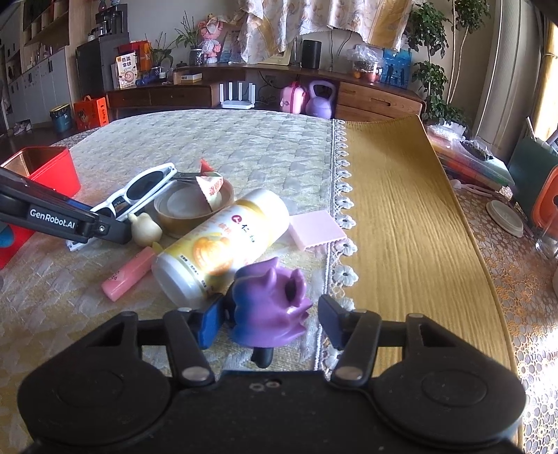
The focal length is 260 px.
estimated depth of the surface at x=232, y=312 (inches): 5.2
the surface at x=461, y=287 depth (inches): 7.5
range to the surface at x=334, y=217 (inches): 9.9
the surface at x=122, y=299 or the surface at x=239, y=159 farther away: surface at x=239, y=159
